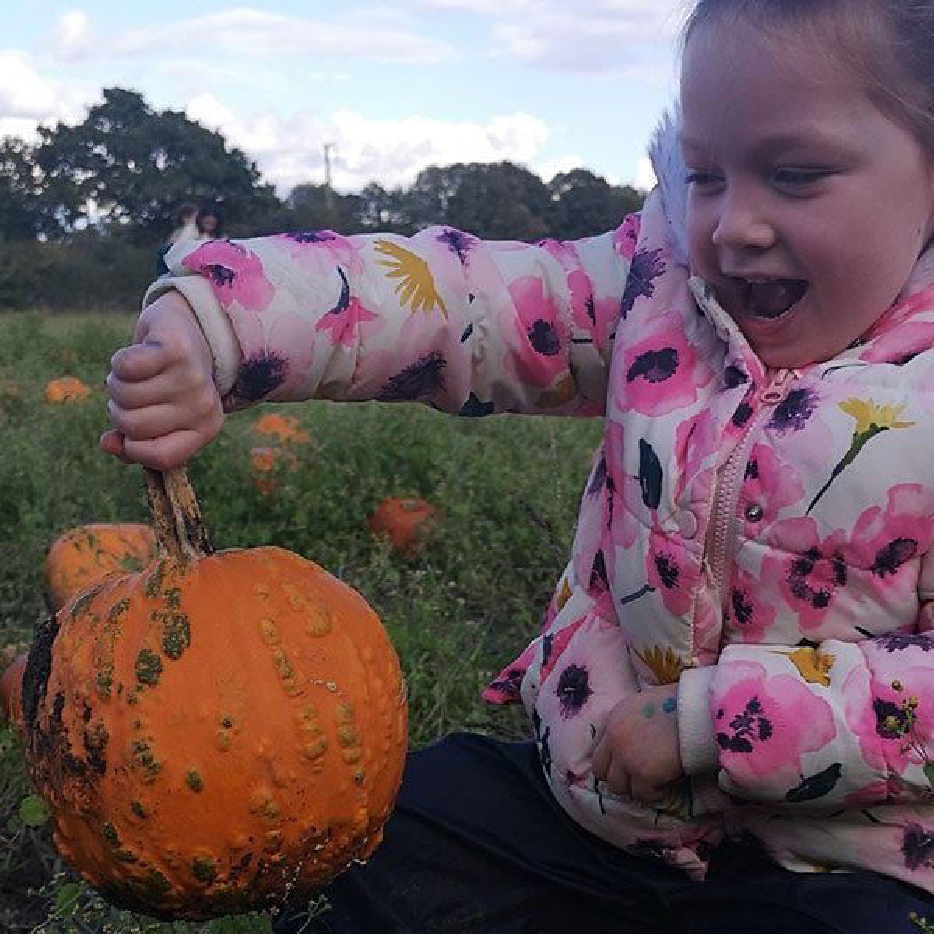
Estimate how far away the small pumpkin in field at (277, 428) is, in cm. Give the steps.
Opposite edges: (253, 424), (308, 439)
True size ≈ 22.0 cm
Size in pixels = sqrt((308 - 253)^2 + (439 - 424)^2) = 57 px
Focal length ≈ 1260 px
Distance from the camera = focal length * true size / size in pixels = 1260 * 22.0 / 57 = 486.3 cm
